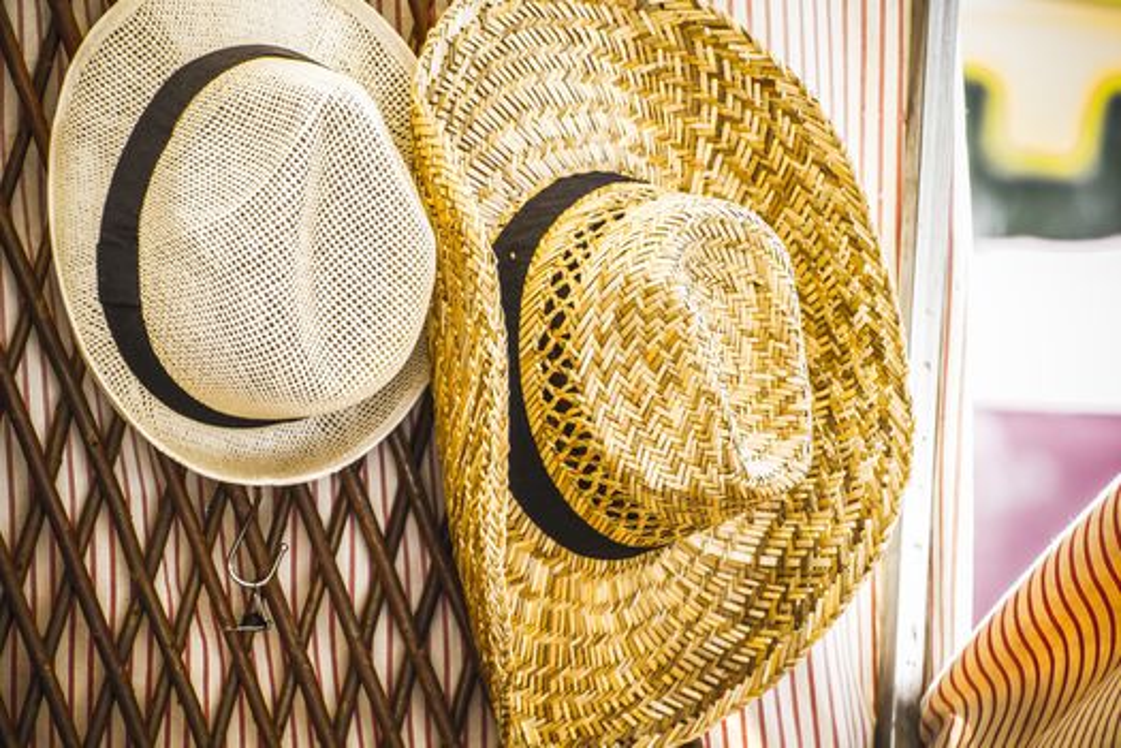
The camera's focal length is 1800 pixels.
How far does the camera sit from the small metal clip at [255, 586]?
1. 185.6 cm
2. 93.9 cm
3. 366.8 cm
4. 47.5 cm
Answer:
2
